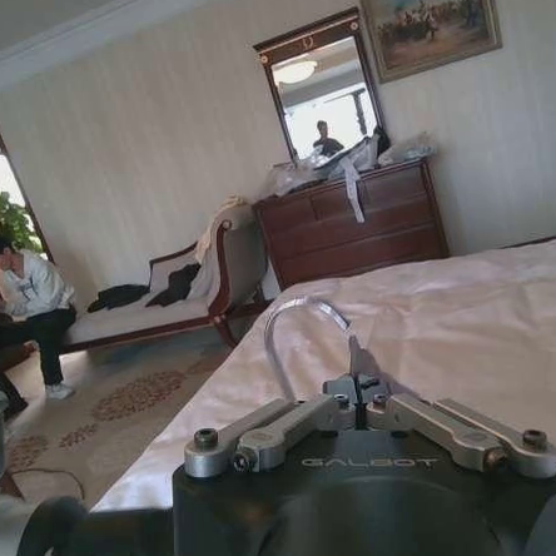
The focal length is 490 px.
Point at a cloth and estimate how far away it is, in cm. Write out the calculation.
Pixel: (40, 291)
Edge pixels: (6, 283), (67, 285)
Apparent size = √((67 − 6)² + (285 − 283)²) = 61 px
True size ≈ 43.3 cm
Distance = focal length × true size ÷ apparent size = 490 × 43.3 ÷ 61 = 347.8 cm
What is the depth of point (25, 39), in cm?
369.6
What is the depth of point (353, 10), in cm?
321.4
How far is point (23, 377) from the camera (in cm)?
420.1
